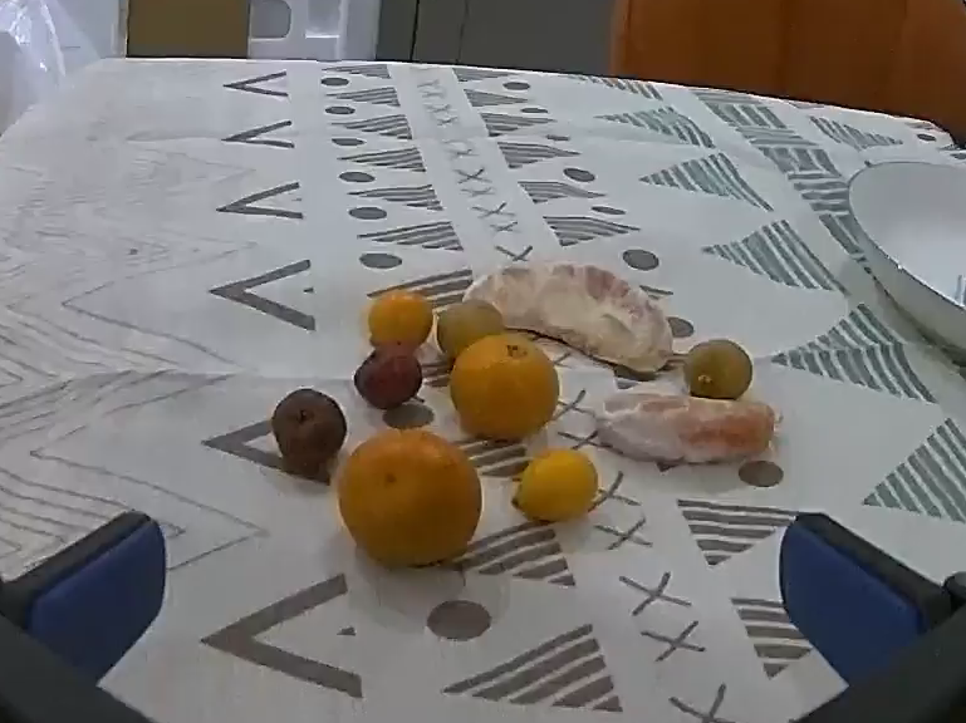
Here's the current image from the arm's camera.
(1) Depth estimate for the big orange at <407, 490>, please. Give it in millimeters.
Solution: Approximately 269 millimeters
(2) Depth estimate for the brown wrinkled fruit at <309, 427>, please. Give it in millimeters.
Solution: Approximately 305 millimeters
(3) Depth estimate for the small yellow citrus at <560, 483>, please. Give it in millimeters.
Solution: Approximately 300 millimeters
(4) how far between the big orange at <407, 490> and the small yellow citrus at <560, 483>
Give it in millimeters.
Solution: Approximately 57 millimeters
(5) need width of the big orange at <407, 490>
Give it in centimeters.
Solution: Approximately 4.3 centimeters
